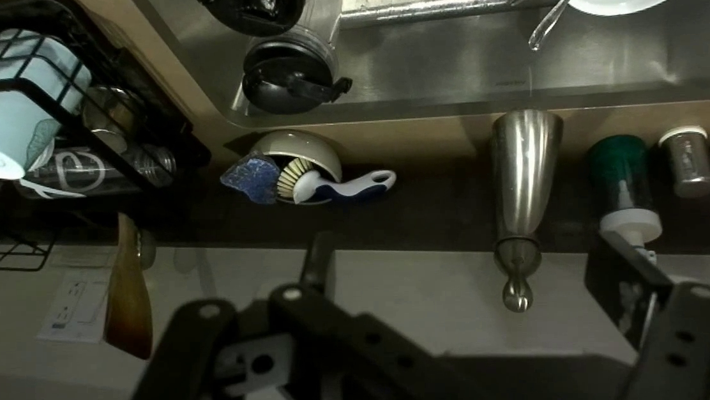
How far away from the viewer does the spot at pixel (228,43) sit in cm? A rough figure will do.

53

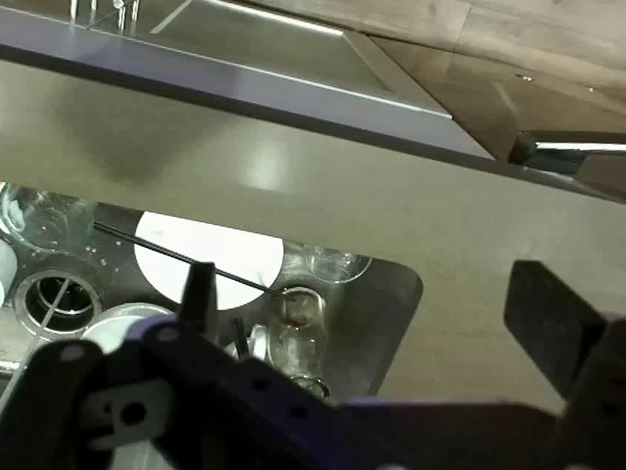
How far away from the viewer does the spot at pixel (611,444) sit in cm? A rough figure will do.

8

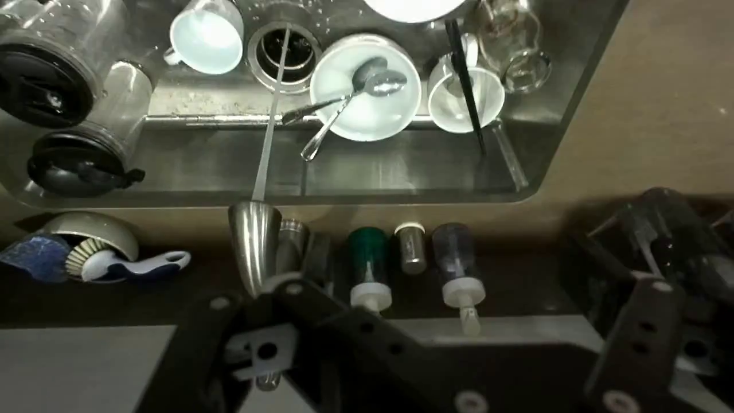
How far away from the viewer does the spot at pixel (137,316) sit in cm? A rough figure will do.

64

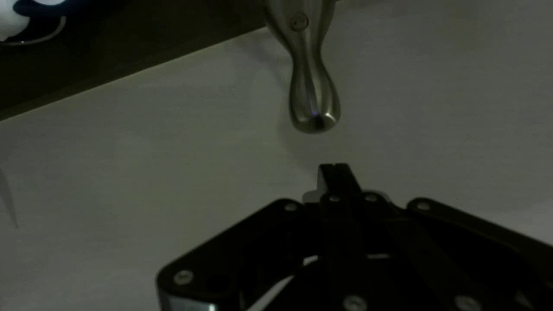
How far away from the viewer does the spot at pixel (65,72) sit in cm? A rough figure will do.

37

